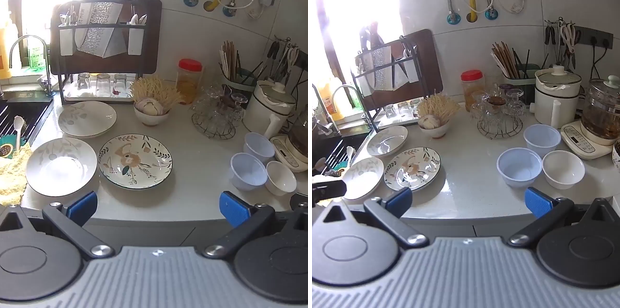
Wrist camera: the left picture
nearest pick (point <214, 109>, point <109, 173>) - point <109, 173>
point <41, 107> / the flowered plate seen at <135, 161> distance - 47.7 cm
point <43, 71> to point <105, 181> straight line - 65.6 cm
